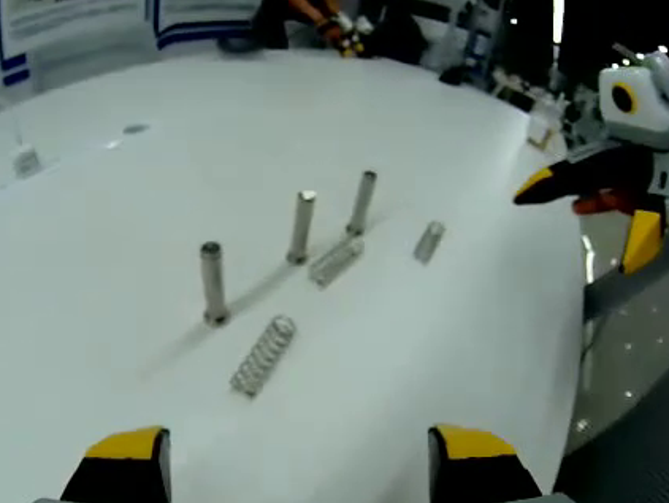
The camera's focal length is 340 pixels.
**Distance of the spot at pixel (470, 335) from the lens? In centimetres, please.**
23.1 centimetres

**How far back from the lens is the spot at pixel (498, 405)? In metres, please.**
0.189 metres

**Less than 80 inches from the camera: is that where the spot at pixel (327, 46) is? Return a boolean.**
True

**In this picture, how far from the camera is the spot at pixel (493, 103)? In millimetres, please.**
1223 millimetres

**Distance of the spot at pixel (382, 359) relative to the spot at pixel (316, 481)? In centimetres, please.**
8.7 centimetres

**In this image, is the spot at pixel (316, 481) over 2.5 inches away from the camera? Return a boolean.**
True

